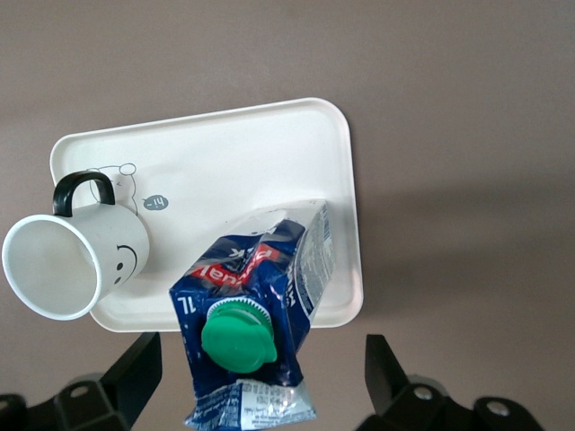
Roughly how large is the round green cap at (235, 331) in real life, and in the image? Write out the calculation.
Real size ~ 3.3 cm
Edges: (230, 298), (243, 373)
Apparent size = sqrt((243 - 230)**2 + (373 - 298)**2) = 76 px
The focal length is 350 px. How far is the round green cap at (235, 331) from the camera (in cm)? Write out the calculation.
Depth = focal length * real size / apparent size = 350 * 3.3 / 76 = 15.2 cm
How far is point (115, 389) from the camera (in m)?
0.113
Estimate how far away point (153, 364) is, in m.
0.143
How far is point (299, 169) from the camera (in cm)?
32.5
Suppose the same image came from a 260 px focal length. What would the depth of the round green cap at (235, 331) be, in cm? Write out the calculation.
Depth = focal length * real size / apparent size = 260 * 3.3 / 76 = 11.3 cm
